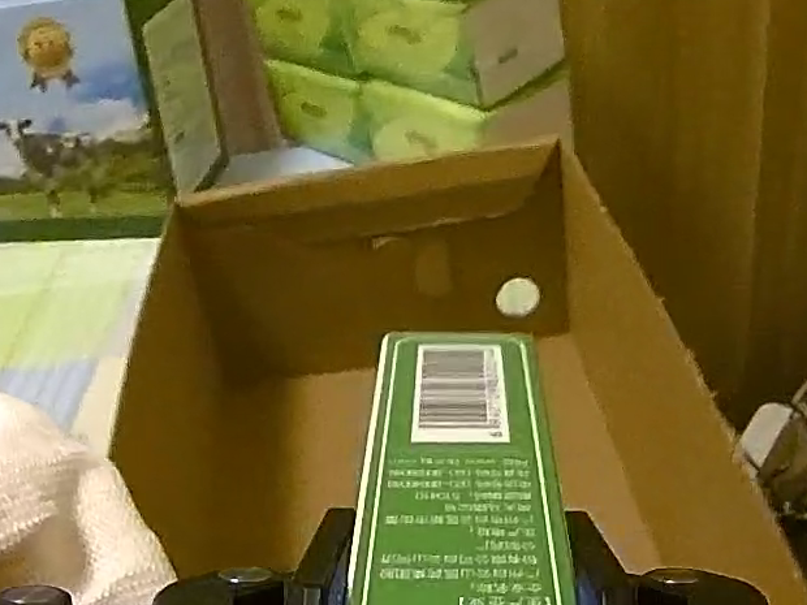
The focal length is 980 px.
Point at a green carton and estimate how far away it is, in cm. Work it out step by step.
Location: (460, 560)
Edge pixels: (350, 565), (573, 565)
Apparent span = 573 − 350 = 223 px
True span ≈ 2.5 cm
Depth = focal length × true span / apparent span = 980 × 2.5 / 223 = 11.0 cm
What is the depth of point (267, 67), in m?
0.814
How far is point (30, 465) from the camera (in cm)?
18.2
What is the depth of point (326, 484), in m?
0.497
